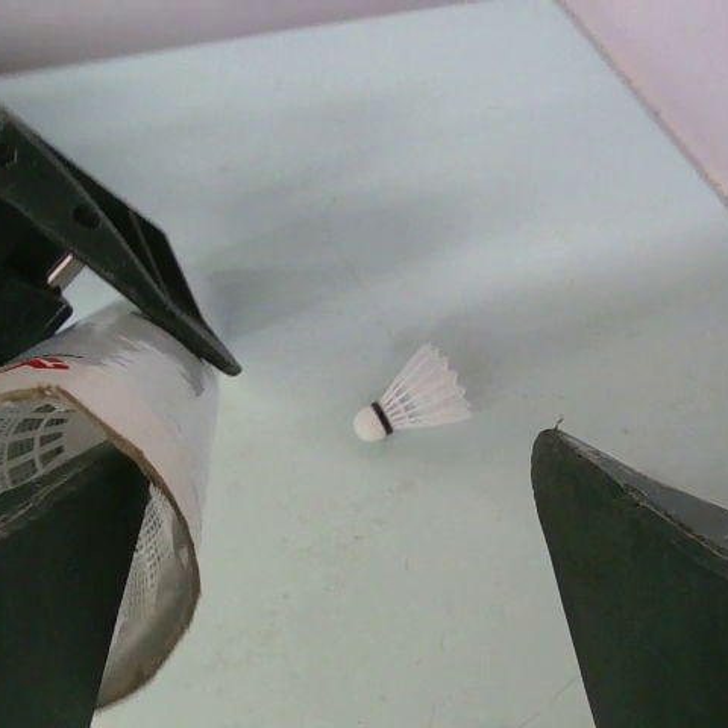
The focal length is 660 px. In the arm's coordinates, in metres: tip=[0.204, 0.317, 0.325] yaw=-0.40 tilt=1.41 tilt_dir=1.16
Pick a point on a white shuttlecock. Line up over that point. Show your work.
White shuttlecock: pixel (420, 402)
Going straight down, the gripper lands at: (287, 636)
Gap right in the picture ≈ 0.088 m
Gap up in the picture ≈ 0.154 m
Picture right, in the arm's axes = (cos(yaw), sin(yaw)) = (cos(-0.40), sin(-0.40)) = (0.921, -0.389)
Picture up, in the arm's axes = (-sin(yaw), cos(yaw)) = (0.389, 0.921)
Move = gap right × picture right + gap up × picture up = 0.088 × (0.921, -0.389) + 0.154 × (0.389, 0.921) = (0.141, 0.108) m
New position = tip + move = (0.204, 0.317) + (0.141, 0.108) = (0.345, 0.425) m
Distance to move = √(0.141² + 0.108²) = 0.178 m
Already lined up (within 0.02 m)? 0.178 ≥ 0.02, so no
